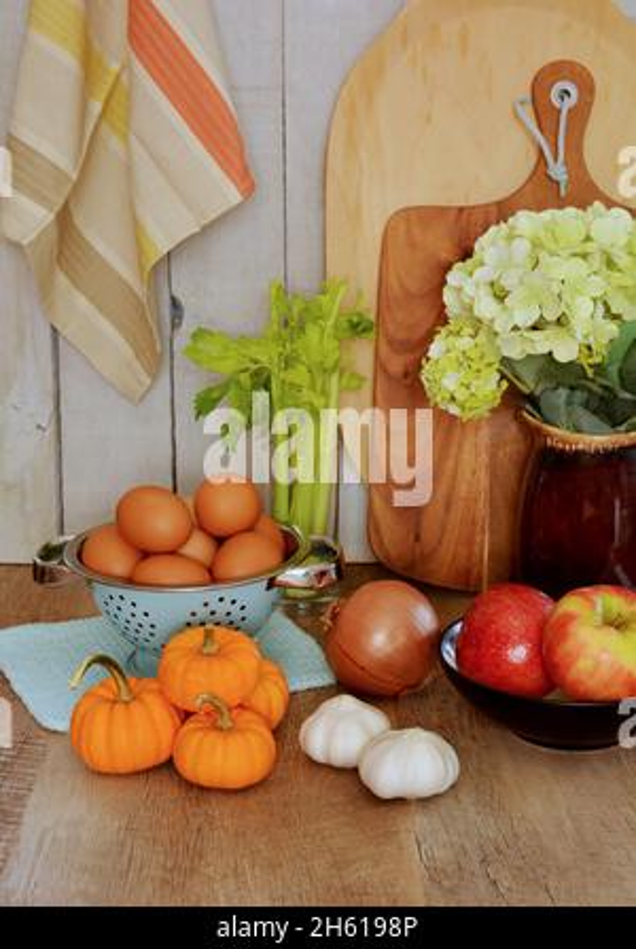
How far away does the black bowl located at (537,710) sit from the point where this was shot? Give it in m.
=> 1.262
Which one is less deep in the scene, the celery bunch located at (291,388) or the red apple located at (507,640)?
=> red apple
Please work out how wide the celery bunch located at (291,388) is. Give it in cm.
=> 13.2
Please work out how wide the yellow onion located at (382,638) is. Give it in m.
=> 0.081
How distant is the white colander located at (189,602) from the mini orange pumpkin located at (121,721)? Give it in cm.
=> 12.2
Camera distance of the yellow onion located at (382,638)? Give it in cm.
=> 136.9
